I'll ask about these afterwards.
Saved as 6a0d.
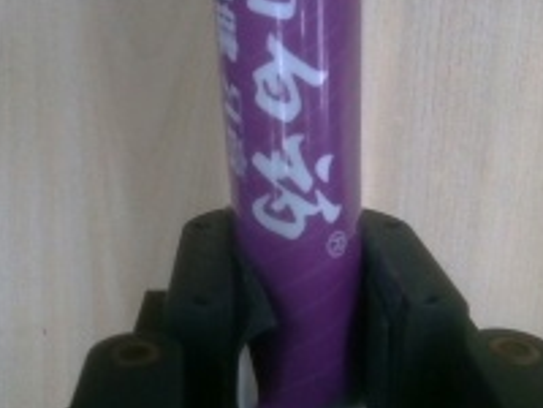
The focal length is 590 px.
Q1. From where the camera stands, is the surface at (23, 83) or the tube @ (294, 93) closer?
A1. The tube @ (294, 93).

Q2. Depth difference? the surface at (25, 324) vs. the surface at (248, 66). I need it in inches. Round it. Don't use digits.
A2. Four inches.

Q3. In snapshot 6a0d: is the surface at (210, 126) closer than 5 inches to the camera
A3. No.

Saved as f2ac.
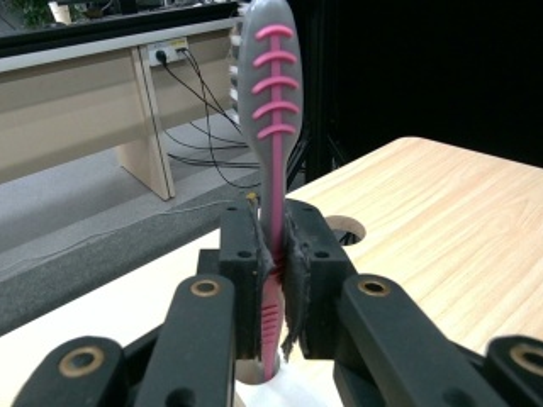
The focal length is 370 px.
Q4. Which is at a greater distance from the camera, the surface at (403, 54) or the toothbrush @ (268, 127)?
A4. The surface at (403, 54).

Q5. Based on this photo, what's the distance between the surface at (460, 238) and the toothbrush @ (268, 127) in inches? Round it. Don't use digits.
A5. Twelve inches.

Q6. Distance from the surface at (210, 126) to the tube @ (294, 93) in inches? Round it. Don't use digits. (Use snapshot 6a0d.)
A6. Four inches.

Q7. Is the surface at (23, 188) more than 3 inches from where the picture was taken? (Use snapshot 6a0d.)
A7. Yes.

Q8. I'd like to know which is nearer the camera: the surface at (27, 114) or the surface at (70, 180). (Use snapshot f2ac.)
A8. The surface at (27, 114).

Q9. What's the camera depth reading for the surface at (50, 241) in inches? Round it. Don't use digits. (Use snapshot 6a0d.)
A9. Seven inches.

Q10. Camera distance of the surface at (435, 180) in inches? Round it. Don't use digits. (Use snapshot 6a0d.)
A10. Seven inches.

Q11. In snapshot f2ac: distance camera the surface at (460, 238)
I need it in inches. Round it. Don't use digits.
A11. Thirteen inches.

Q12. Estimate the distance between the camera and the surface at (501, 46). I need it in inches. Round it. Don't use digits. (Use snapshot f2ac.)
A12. Thirty-six inches.

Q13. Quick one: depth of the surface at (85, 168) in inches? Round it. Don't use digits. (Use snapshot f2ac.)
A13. Eighty inches.

